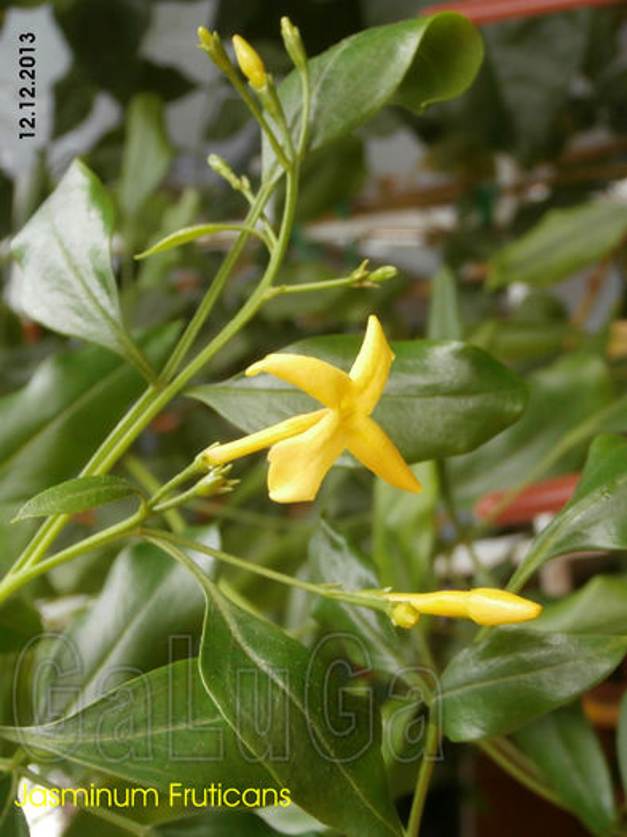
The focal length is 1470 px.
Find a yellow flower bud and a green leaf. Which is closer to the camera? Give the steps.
Yellow flower bud: at (471, 605), depth: about 15.2 cm
Green leaf: at (409, 402), depth: about 18.1 cm
Comparison: 15.2 < 18.1
Closer to the camera: yellow flower bud
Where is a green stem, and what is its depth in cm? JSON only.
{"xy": [189, 335], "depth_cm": 18.5}
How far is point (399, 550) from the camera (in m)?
0.23
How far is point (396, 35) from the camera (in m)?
0.18
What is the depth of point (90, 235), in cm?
18.9
